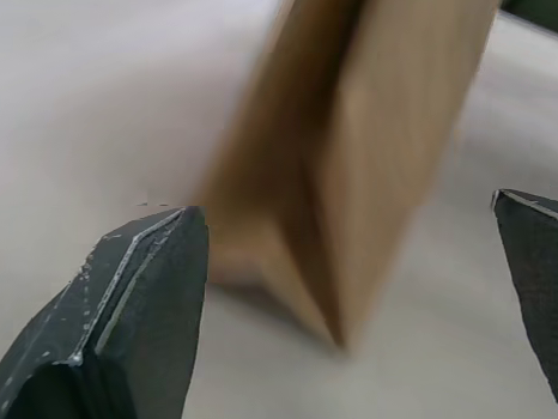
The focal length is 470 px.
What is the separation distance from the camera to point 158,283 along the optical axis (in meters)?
0.070

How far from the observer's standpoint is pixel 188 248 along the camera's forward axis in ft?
0.278

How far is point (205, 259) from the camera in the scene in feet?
0.307

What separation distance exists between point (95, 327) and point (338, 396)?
10.8cm

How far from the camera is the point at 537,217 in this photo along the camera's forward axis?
83mm

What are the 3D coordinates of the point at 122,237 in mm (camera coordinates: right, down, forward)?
(-25, 4, 77)

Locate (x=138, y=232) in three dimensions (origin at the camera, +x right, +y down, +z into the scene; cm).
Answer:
(-2.3, 0.4, 7.8)

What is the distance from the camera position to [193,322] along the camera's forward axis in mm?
87

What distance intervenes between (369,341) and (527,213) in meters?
0.093

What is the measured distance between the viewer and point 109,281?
66 mm

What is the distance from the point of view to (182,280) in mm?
81

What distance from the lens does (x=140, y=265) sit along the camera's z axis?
0.069 meters

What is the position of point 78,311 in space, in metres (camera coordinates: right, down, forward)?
(-0.026, 0.013, 0.062)

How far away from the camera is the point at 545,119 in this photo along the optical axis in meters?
0.396
